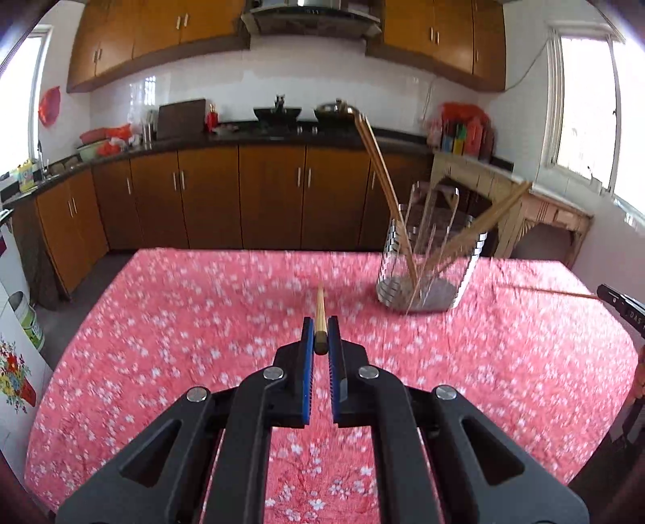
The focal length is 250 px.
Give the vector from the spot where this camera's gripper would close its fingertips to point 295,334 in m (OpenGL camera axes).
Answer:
(-0.032, -0.052, -0.160)

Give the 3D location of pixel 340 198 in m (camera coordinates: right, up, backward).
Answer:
(0.111, 0.373, -1.438)

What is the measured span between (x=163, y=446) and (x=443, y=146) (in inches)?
84.76

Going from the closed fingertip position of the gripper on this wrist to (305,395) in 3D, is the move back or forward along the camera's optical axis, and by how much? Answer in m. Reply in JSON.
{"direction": "back", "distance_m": 0.058}

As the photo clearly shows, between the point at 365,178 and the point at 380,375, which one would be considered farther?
the point at 365,178

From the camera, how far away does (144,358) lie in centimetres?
22.0

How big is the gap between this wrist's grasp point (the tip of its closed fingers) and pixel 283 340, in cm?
16.8

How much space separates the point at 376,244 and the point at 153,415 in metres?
1.598

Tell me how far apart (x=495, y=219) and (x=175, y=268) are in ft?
1.656

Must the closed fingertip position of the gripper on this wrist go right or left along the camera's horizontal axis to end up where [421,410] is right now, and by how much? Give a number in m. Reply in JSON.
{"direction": "right", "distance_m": 0.033}

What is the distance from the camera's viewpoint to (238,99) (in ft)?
4.856

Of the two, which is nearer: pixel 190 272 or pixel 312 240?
pixel 190 272

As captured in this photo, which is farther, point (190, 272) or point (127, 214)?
point (127, 214)

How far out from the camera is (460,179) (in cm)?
105.3

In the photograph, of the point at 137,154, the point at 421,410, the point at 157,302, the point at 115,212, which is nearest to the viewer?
the point at 421,410

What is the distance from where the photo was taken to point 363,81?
4.946 ft

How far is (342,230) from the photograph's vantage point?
156.1 cm

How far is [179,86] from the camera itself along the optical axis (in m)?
1.330

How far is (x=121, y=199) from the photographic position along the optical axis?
3.996 feet

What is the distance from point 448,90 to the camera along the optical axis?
5.080 ft

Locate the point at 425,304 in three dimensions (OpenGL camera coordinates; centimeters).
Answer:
(15.3, -6.2, -34.2)

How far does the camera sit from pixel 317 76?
1.461m

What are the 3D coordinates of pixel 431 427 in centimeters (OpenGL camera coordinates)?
(3.3, -5.1, -5.8)

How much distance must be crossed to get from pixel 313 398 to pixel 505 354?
10.77 inches

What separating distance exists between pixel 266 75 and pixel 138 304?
182.0 centimetres

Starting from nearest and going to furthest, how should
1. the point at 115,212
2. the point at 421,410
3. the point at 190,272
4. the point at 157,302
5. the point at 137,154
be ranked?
the point at 421,410, the point at 157,302, the point at 190,272, the point at 137,154, the point at 115,212

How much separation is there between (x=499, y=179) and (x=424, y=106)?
4.209 feet
